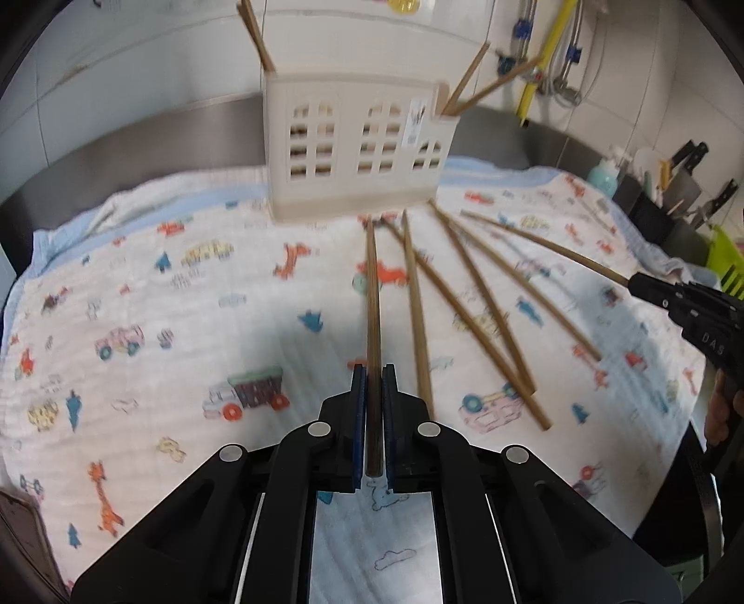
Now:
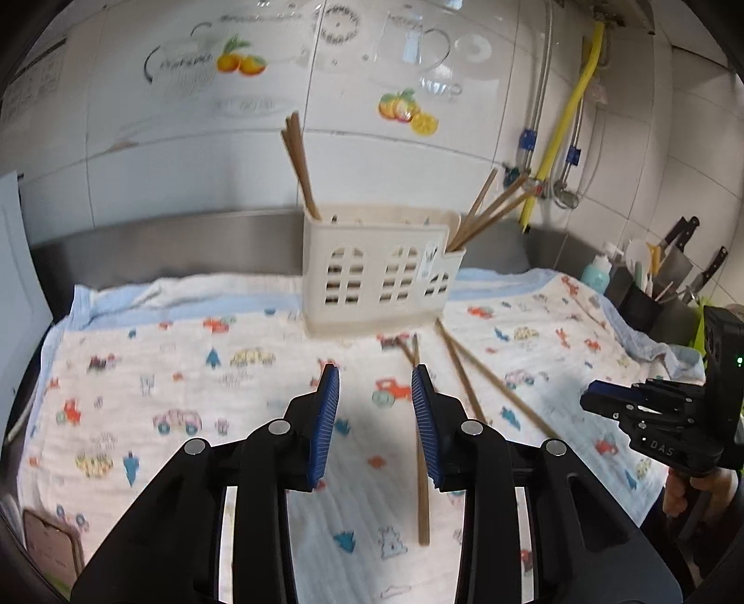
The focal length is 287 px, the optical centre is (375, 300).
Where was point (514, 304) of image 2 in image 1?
[517, 195]
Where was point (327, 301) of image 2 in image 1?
[292, 173]
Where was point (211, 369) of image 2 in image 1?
[160, 274]
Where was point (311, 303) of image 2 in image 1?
[275, 179]
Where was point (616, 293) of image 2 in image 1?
[624, 203]
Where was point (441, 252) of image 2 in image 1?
[430, 114]
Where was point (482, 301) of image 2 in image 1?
[481, 188]
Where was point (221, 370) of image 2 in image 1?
[170, 273]
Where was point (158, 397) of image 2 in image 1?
[103, 319]
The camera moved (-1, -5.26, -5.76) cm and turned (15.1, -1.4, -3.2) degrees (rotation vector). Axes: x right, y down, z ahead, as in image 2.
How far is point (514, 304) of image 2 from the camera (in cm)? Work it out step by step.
Same point in image 1: (517, 195)
Lens distortion: too large to triangulate
Depth by eye ≈ 46.9 cm
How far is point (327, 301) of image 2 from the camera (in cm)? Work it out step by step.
Same point in image 1: (292, 173)
Lens distortion: too large to triangulate
Depth by eye ≈ 30.6 cm
